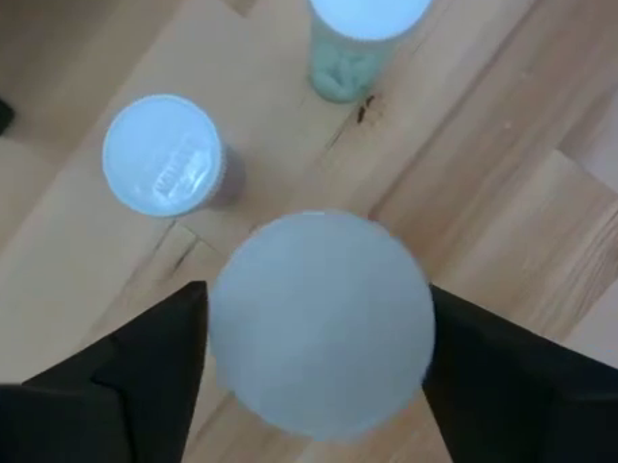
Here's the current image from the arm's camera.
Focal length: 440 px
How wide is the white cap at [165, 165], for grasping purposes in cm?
2.5cm.
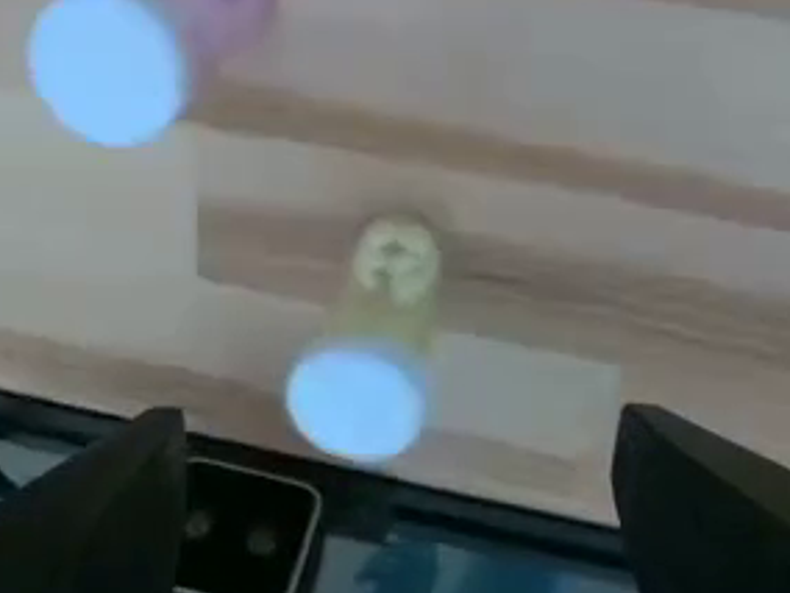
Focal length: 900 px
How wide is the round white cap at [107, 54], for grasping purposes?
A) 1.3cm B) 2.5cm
B
